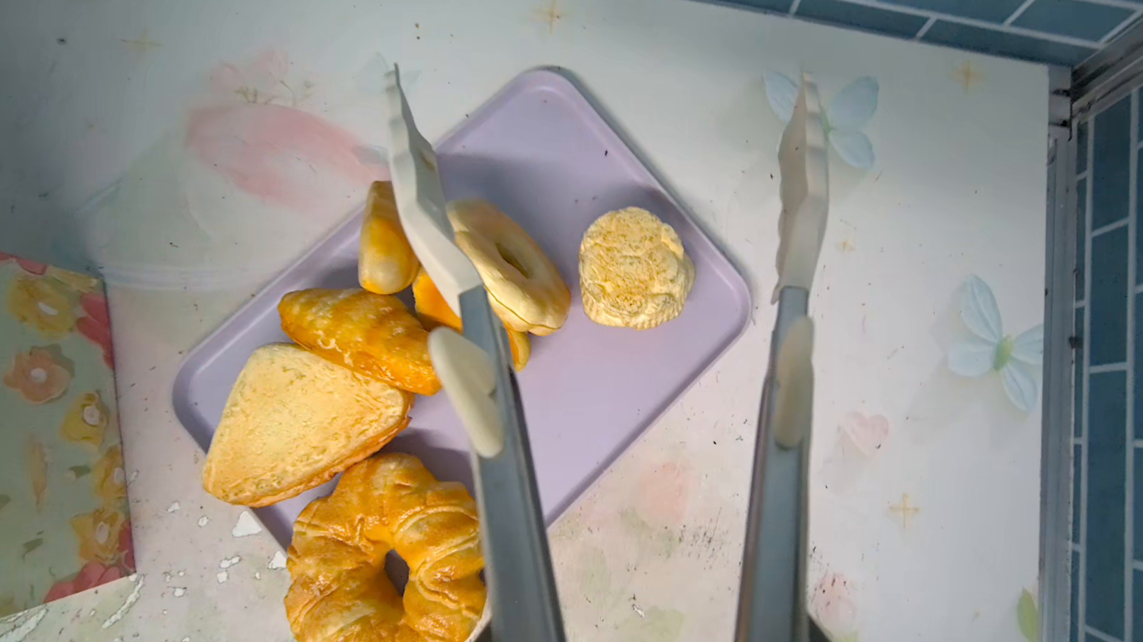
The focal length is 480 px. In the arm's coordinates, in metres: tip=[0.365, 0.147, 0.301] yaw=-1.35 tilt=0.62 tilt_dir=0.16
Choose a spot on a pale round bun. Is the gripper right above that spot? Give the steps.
Pale round bun: pixel (528, 291)
Going straight down, the gripper lands at: (618, 484)
Error right in the picture ≈ -0.058 m
Error up in the picture ≈ 0.120 m
Picture right, in the arm's axes = (cos(yaw), sin(yaw)) = (cos(-1.35), sin(-1.35)) = (0.219, -0.976)
Picture up, in the arm's axes = (-sin(yaw), cos(yaw)) = (0.976, 0.219)
Move = error right × picture right + error up × picture up = -0.058 × (0.219, -0.976) + 0.120 × (0.976, 0.219) = (0.104, 0.083) m
New position = tip + move = (0.365, 0.147) + (0.104, 0.083) = (0.469, 0.230) m
Distance to move = √(0.104² + 0.083²) = 0.133 m
Lined up (within 0.02 m)? 0.133 ≥ 0.02, so no
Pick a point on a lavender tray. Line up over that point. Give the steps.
Lavender tray: pixel (533, 153)
Going straight down, the gripper lands at: (618, 484)
Error right in the picture ≈ -0.072 m
Error up in the picture ≈ 0.253 m
Picture right, in the arm's axes = (cos(yaw), sin(yaw)) = (cos(-1.35), sin(-1.35)) = (0.219, -0.976)
Picture up, in the arm's axes = (-sin(yaw), cos(yaw)) = (0.976, 0.219)
Move = error right × picture right + error up × picture up = -0.072 × (0.219, -0.976) + 0.253 × (0.976, 0.219) = (0.231, 0.126) m
New position = tip + move = (0.365, 0.147) + (0.231, 0.126) = (0.596, 0.273) m
Distance to move = √(0.231² + 0.126²) = 0.263 m
Lined up before the move (within 0.02 m)? 0.263 ≥ 0.02, so no
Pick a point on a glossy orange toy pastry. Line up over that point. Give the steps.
Glossy orange toy pastry: pixel (372, 633)
Going straight down, the gripper lands at: (618, 484)
Error right in the picture ≈ -0.159 m
Error up in the picture ≈ -0.083 m
Picture right, in the arm's axes = (cos(yaw), sin(yaw)) = (cos(-1.35), sin(-1.35)) = (0.219, -0.976)
Picture up, in the arm's axes = (-sin(yaw), cos(yaw)) = (0.976, 0.219)
Move = error right × picture right + error up × picture up = -0.159 × (0.219, -0.976) + (-0.083) × (0.976, 0.219) = (-0.116, 0.137) m
New position = tip + move = (0.365, 0.147) + (-0.116, 0.137) = (0.249, 0.284) m
Distance to move = √((-0.116)² + 0.137²) = 0.180 m
Lined up before the move (within 0.02 m)? 0.180 ≥ 0.02, so no
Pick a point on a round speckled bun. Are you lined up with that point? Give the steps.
Round speckled bun: pixel (637, 271)
Going straight down, the gripper lands at: (618, 484)
Error right in the picture ≈ 0.012 m
Error up in the picture ≈ 0.143 m
Picture right, in the arm's axes = (cos(yaw), sin(yaw)) = (cos(-1.35), sin(-1.35)) = (0.219, -0.976)
Picture up, in the arm's axes = (-sin(yaw), cos(yaw)) = (0.976, 0.219)
Move = error right × picture right + error up × picture up = 0.012 × (0.219, -0.976) + 0.143 × (0.976, 0.219) = (0.142, 0.020) m
New position = tip + move = (0.365, 0.147) + (0.142, 0.020) = (0.507, 0.167) m
Distance to move = √(0.142² + 0.020²) = 0.143 m
Lined up (within 0.02 m)? 0.143 ≥ 0.02, so no
